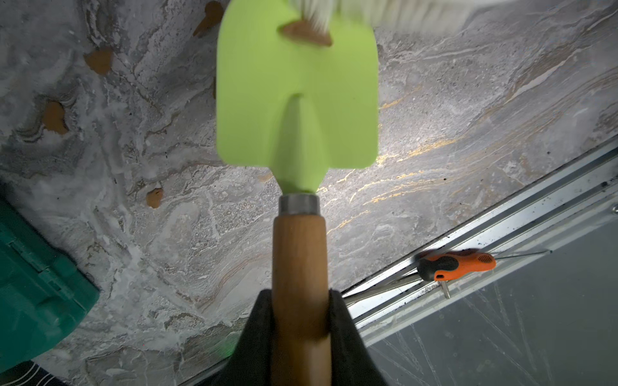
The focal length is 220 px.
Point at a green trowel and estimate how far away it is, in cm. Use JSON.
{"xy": [297, 93], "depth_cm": 9.5}
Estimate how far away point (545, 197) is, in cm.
24.1
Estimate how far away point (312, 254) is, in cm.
7.9
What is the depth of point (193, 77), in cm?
19.8
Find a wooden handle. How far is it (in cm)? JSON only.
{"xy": [301, 341], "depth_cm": 6.8}
